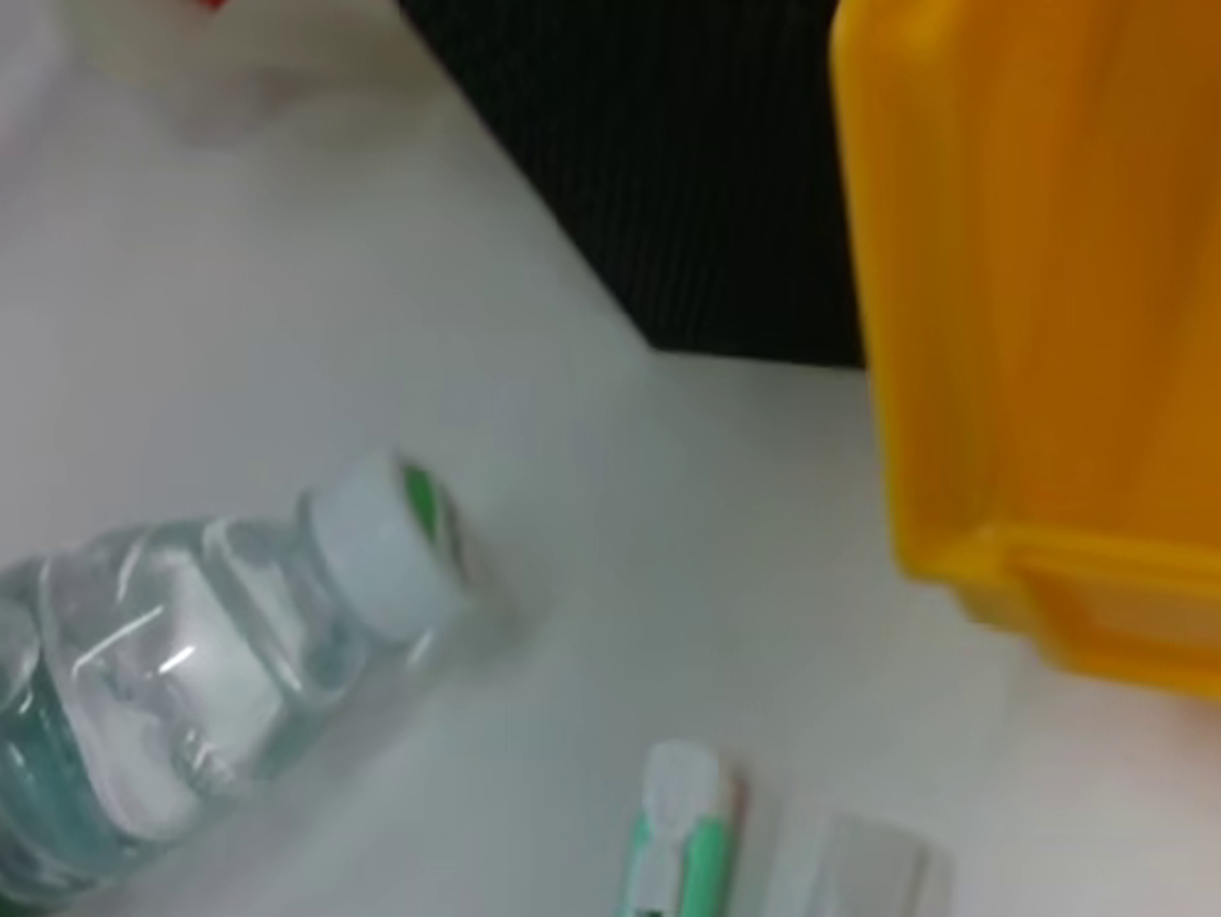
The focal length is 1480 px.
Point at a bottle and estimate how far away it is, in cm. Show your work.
Position in the image: (128, 680)
Edges: (101, 541), (226, 805)
Size in the image = √((226 − 101)² + (805 − 541)²) = 292 px
True size ≈ 5.1 cm
Depth = focal length × true size ÷ size in the image = 1480 × 5.1 ÷ 292 = 25.8 cm
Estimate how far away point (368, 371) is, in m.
0.327
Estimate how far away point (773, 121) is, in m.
0.218
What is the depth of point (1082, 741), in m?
0.237
